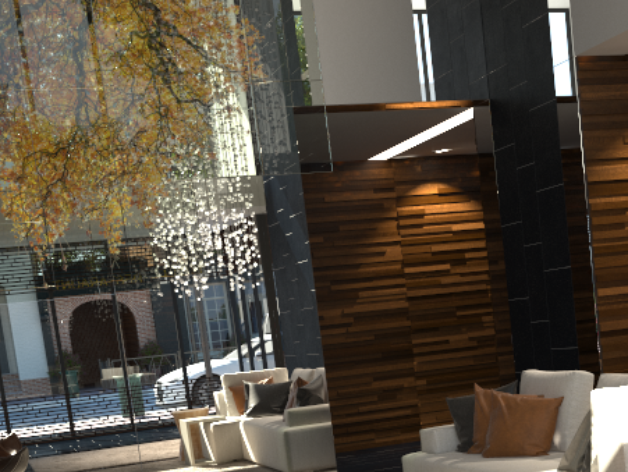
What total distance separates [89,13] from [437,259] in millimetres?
5427

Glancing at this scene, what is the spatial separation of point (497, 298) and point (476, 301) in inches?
113

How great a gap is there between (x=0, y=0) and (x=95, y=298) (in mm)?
1953

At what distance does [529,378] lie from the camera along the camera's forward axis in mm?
7013

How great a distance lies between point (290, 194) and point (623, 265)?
2428 mm

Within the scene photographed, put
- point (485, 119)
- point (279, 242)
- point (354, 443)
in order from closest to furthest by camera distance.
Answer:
point (279, 242) → point (485, 119) → point (354, 443)

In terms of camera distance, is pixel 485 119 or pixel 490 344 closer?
pixel 485 119

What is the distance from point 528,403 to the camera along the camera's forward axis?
6607mm

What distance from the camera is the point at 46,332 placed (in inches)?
330

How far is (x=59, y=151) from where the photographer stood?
7.61 metres

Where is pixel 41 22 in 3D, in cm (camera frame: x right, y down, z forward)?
(-156, -118, 767)

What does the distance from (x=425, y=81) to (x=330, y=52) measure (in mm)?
735

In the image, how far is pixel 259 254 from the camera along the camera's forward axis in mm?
8819

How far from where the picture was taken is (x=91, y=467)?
8347 millimetres

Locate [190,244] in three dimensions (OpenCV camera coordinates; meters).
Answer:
(-0.76, 0.07, 7.76)

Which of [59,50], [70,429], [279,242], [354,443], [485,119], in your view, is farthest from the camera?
[354,443]

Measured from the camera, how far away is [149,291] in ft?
28.2

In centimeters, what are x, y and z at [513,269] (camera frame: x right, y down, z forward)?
(151, 24, 920)

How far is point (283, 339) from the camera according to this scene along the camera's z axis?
880cm

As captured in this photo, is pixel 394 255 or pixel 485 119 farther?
pixel 394 255

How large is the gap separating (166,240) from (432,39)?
2.81 metres

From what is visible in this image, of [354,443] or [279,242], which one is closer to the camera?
[279,242]

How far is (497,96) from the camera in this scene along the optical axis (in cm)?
927
